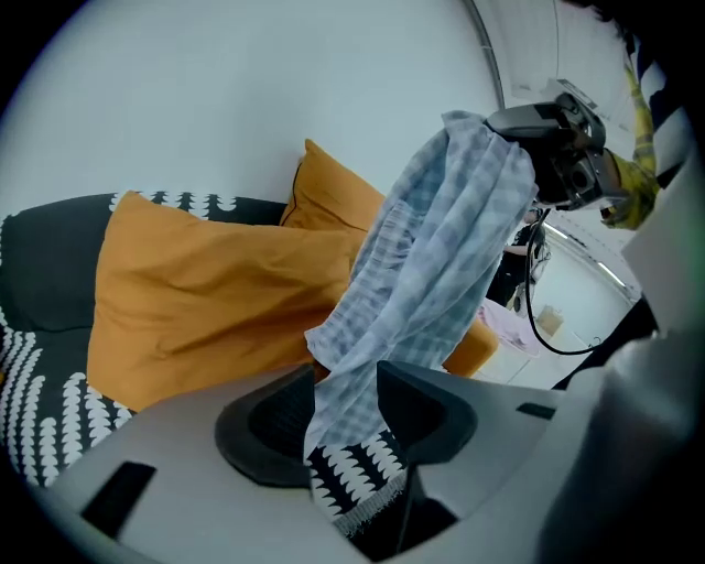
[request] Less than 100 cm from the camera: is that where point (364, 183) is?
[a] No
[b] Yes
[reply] [b] Yes
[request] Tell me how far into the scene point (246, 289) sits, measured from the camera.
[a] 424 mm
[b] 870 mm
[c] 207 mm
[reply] [c] 207 mm
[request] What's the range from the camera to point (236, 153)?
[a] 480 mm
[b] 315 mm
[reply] [b] 315 mm
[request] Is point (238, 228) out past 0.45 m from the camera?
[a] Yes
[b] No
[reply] [b] No
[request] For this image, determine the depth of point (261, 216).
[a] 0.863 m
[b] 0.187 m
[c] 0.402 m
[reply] [c] 0.402 m
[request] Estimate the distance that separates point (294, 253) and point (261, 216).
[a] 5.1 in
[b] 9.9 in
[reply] [b] 9.9 in
